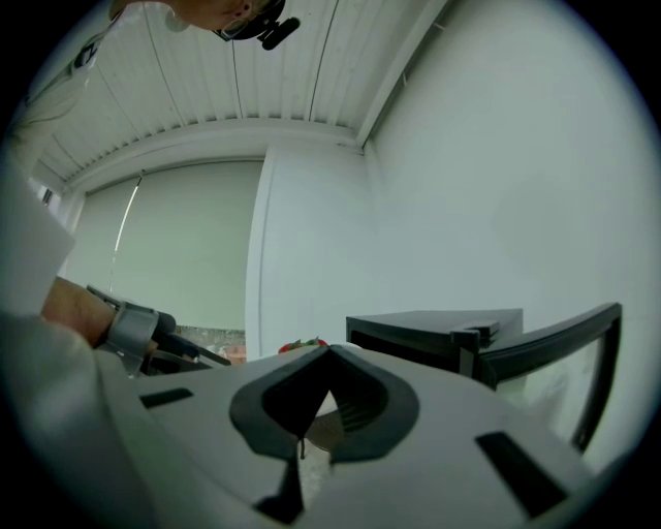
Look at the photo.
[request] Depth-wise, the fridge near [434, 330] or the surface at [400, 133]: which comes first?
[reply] The fridge near [434, 330] sits closer.
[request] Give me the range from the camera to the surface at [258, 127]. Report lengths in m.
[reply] Maybe 1.190m.
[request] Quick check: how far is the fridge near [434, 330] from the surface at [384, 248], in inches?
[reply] That's roughly 41.6in.
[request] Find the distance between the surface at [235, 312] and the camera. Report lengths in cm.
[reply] I'd estimate 109.0cm.
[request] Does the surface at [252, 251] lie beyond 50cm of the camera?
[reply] yes
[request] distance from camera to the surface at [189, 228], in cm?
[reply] Roughly 112.3cm.
